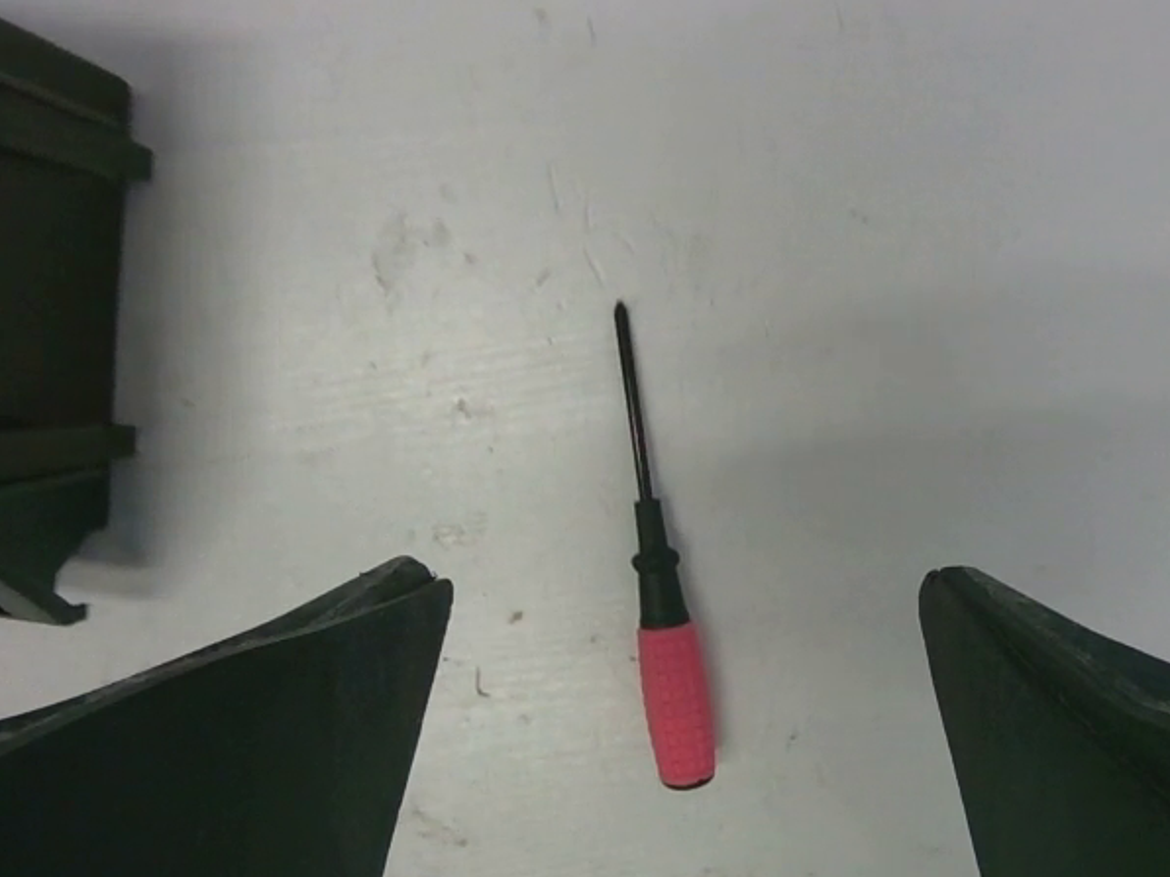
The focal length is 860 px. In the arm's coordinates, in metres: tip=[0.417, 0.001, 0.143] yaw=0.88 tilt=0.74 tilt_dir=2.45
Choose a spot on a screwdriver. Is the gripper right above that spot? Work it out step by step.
Screwdriver: pixel (654, 560)
Where the gripper would land: (683, 470)
Offset right in the image: about -0.009 m
Offset up in the image: about -0.028 m
Image right, in the arm's axes = (cos(yaw), sin(yaw)) = (cos(0.88), sin(0.88)) = (0.637, 0.771)
Image up, in the arm's axes = (-sin(yaw), cos(yaw)) = (-0.771, 0.637)
Move = offset right * image right + offset up * image up = -0.009 * (0.637, 0.771) + (-0.028) * (-0.771, 0.637) = (0.016, -0.025) m
New position = tip + move = (0.417, 0.001) + (0.016, -0.025) = (0.433, -0.024) m
Length of the move = sqrt(0.016^2 + (-0.025)^2) = 0.030 m
Lined up (within 0.02 m)? 0.030 >= 0.02, so no
